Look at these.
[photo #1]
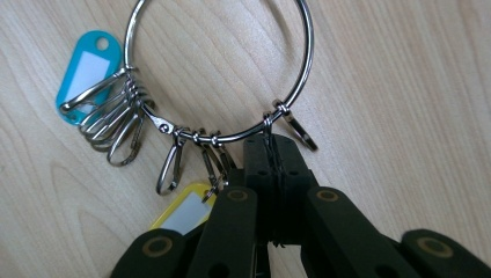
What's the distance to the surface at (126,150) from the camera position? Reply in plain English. About 5.0 inches.
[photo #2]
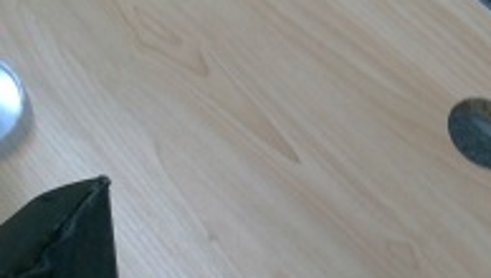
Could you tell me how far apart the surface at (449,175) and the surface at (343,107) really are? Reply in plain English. Just about 2.8 inches.
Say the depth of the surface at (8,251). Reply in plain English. It's 2.8 inches away.
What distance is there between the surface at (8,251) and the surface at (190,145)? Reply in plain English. 8.6 inches or so.
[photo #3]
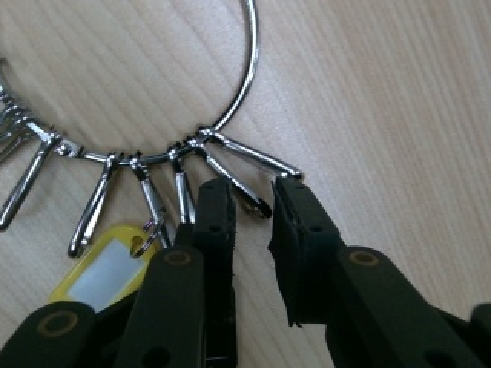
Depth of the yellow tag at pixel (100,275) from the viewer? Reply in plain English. Roughly 4.4 inches.
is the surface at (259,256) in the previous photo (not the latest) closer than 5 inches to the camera No.
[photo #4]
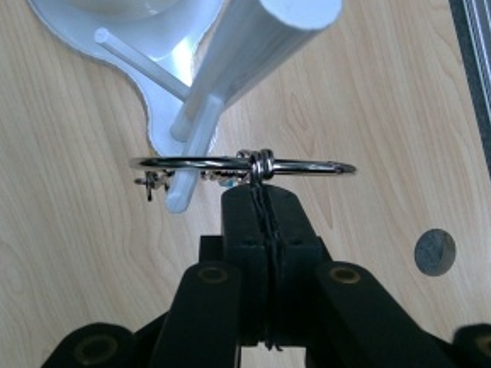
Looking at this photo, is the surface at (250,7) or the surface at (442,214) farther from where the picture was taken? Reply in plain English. Farther: the surface at (442,214)
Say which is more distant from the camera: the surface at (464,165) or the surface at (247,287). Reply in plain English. The surface at (464,165) is further.
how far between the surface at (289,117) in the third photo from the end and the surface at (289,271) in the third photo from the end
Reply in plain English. It comes to 3.4 inches.
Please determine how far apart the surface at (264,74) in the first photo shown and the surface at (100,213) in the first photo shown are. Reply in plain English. Estimated: 4.4 inches.
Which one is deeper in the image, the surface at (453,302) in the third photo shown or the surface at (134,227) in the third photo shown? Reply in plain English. The surface at (453,302) in the third photo shown is more distant.
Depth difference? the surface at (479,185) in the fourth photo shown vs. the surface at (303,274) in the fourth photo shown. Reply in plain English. The gap is 12.6 inches.
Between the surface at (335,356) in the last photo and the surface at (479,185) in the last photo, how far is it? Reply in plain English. Around 16.0 inches.
